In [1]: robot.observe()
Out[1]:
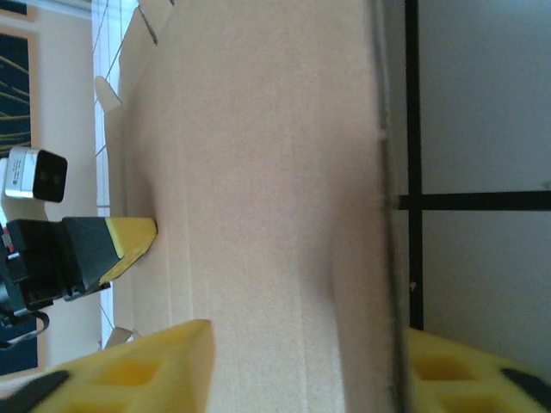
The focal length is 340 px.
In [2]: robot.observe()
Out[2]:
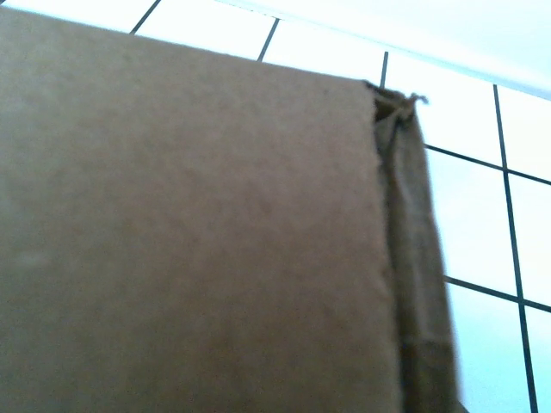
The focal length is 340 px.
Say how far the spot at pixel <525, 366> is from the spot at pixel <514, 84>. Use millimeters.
The real-world distance between the spot at pixel <525, 366> and the spot at pixel <514, 84> is approximately 255 mm.
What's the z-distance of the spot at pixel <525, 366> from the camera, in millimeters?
The camera depth at the spot at pixel <525, 366> is 181 mm.
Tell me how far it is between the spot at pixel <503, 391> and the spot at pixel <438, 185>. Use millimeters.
The estimated distance from the spot at pixel <438, 185> to the spot at pixel <503, 391> is 125 mm.
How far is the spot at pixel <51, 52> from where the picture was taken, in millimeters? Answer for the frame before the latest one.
The estimated depth of the spot at pixel <51, 52> from the camera is 682 mm.
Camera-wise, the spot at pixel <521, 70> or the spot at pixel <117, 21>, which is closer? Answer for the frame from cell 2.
Comparing the spot at pixel <521, 70> with the spot at pixel <117, 21>, the nearer to the camera is the spot at pixel <117, 21>.
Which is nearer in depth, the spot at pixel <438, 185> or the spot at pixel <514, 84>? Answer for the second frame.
Between the spot at pixel <438, 185> and the spot at pixel <514, 84>, the lens is nearest to the spot at pixel <438, 185>.
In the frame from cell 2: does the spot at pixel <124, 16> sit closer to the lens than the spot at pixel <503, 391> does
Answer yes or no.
No.
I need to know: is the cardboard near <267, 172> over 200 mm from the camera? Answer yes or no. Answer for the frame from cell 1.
No.
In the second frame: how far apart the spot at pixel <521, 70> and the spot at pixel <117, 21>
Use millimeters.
Taking depth into account, the spot at pixel <521, 70> and the spot at pixel <117, 21> are 356 mm apart.
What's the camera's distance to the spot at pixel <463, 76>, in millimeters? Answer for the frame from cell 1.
The camera depth at the spot at pixel <463, 76> is 76 mm.
